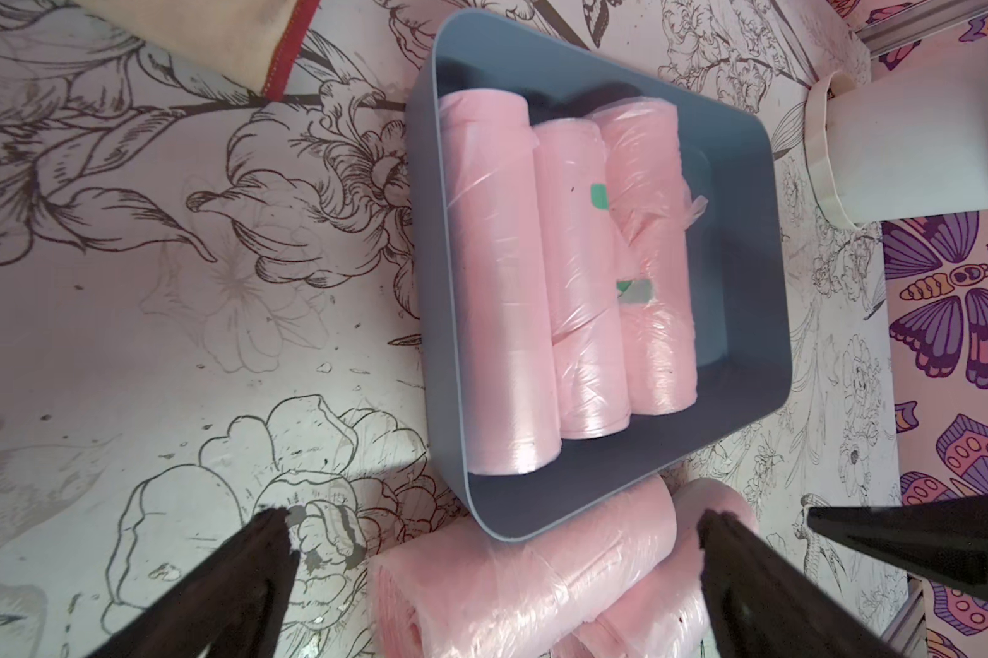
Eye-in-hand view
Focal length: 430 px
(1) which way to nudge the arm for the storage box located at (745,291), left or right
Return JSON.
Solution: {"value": "right"}
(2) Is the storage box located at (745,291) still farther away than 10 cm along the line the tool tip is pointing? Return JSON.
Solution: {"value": true}
